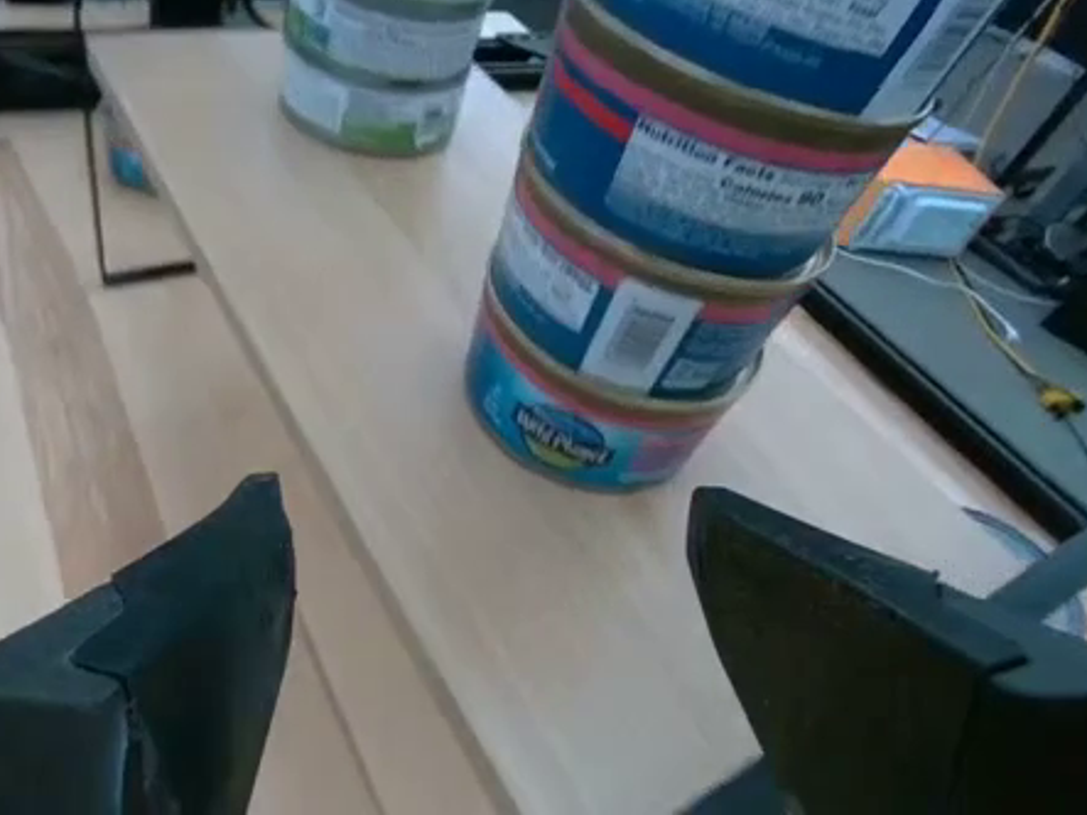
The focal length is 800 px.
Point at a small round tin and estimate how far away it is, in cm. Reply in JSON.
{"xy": [590, 438], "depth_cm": 22.1}
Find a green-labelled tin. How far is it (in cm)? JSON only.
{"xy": [393, 40], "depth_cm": 31.4}
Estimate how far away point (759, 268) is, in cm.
18.0
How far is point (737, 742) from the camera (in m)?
0.191
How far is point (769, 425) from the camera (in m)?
0.279
